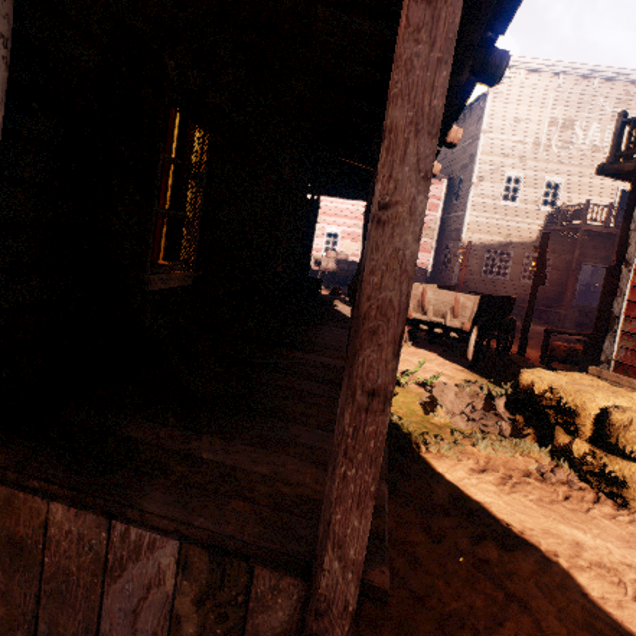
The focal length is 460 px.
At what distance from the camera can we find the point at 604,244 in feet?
83.5

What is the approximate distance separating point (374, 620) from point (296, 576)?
1572 mm

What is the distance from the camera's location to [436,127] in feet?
4.46

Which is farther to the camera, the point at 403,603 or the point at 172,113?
the point at 172,113

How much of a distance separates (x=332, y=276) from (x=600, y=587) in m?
22.7

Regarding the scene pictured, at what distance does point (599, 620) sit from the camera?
3499mm

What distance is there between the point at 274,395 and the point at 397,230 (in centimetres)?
242

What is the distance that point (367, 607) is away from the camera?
3.09 meters

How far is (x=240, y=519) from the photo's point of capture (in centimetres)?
199

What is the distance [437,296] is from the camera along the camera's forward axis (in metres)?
10.9

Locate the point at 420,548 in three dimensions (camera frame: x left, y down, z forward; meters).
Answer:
(-0.76, 1.77, 3.83)

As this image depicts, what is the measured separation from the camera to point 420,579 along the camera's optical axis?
137 inches

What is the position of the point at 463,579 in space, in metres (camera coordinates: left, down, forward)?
(-1.01, 1.86, 3.60)

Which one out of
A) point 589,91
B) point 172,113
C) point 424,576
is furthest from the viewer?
point 589,91

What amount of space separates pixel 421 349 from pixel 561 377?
18.0 feet

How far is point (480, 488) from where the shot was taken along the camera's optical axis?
5.07 m

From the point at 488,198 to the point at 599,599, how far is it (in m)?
23.6

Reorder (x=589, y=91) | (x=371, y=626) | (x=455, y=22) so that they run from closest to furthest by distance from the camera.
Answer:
(x=455, y=22) → (x=371, y=626) → (x=589, y=91)

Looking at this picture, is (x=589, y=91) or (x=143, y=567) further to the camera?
(x=589, y=91)

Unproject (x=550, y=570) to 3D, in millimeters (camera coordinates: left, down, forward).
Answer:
(-1751, 1922, 3937)

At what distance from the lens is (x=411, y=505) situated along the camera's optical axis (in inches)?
175

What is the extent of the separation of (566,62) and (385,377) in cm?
2822

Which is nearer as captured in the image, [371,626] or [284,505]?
[284,505]
